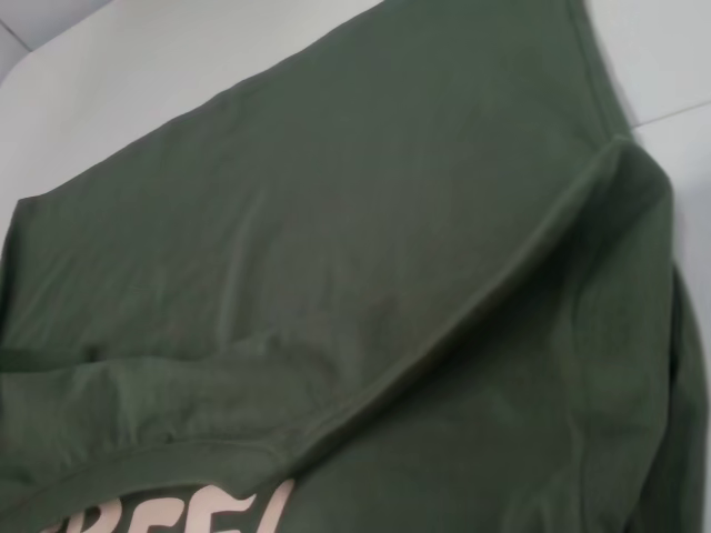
Question: Roughly how far is the point at x=316, y=112 from the point at x=49, y=297 in the actual scene?
Answer: roughly 246mm

Question: Checking: how far is the point at x=49, y=297 from my camera right now?
Answer: roughly 514mm

Question: What's the depth of the point at x=38, y=205 in this frame?
Answer: roughly 645mm

Question: Is the point at x=360, y=184 or is the point at x=483, y=364 the farther one from the camera?
Answer: the point at x=360, y=184

